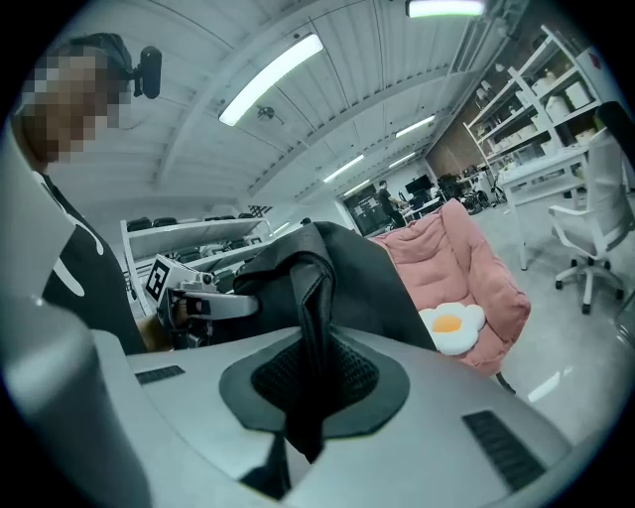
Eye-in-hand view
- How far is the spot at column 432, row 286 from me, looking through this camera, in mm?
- It's about 727 mm away.
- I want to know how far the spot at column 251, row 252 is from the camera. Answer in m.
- Close to 2.26 m.
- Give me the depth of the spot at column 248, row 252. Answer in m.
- Around 2.17 m.
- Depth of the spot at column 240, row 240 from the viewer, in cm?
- 214 cm, roughly.
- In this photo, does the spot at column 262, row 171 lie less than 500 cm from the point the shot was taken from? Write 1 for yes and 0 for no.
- 1
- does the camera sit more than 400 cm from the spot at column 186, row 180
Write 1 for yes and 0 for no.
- 0
